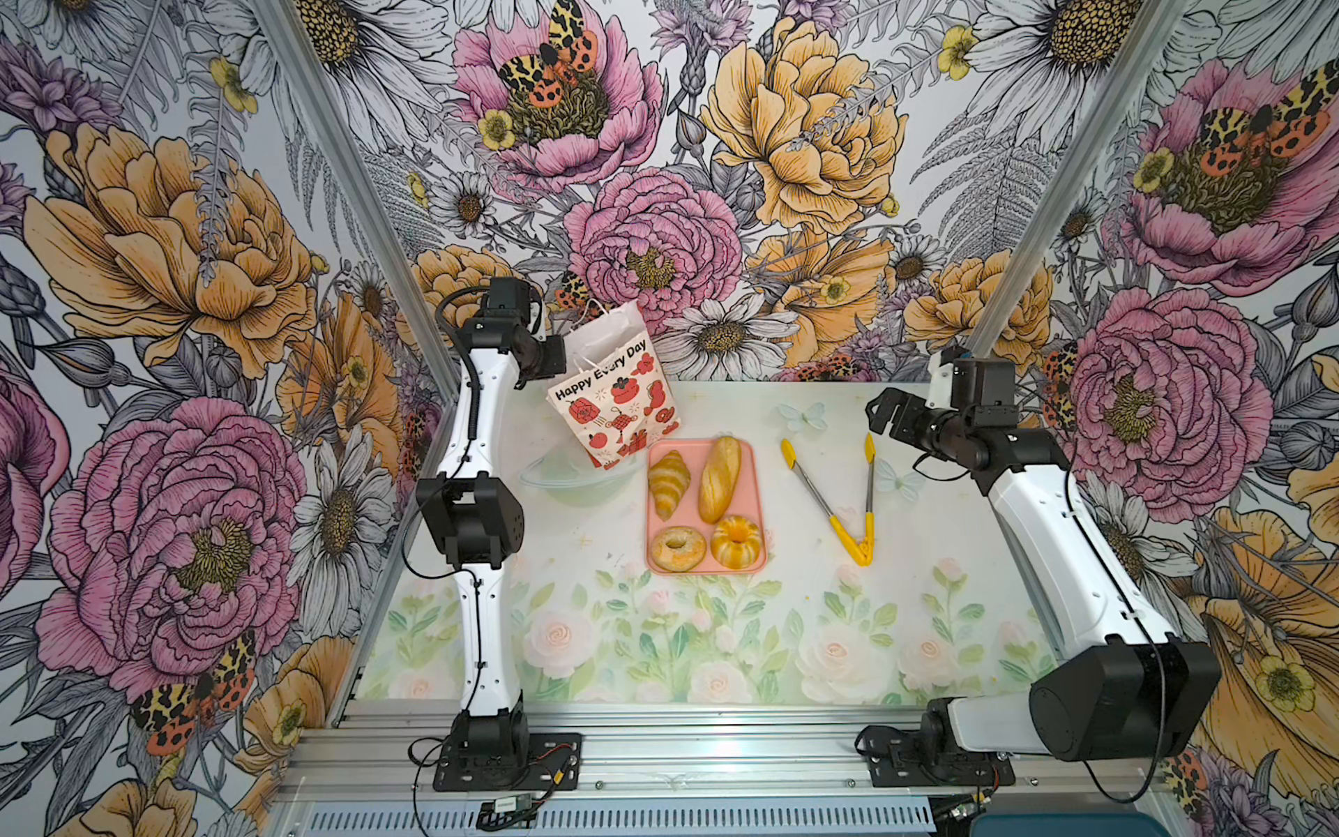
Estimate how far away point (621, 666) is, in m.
0.84
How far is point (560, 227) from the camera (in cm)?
97.8
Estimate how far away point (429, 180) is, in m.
0.91
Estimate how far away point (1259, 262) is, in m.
0.62
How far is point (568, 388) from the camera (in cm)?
92.2
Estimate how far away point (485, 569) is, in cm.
63.7
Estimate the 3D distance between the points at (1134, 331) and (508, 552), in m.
0.94
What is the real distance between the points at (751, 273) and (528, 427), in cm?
58.8
